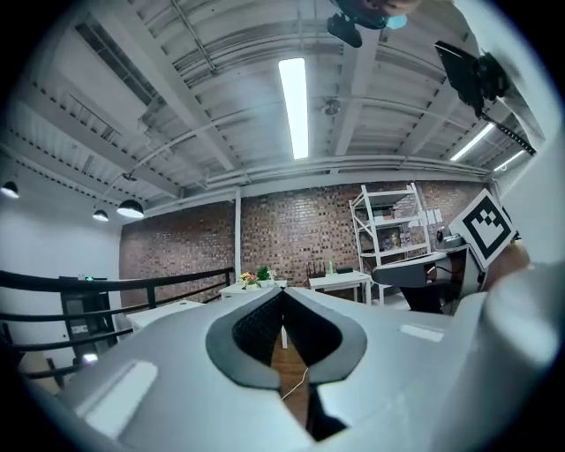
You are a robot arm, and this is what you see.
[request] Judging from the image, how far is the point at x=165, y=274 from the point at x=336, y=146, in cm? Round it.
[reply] I'd say 454 centimetres.
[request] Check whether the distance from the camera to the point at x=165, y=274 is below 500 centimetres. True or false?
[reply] true
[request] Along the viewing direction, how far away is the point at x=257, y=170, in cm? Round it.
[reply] It's 213 centimetres away.
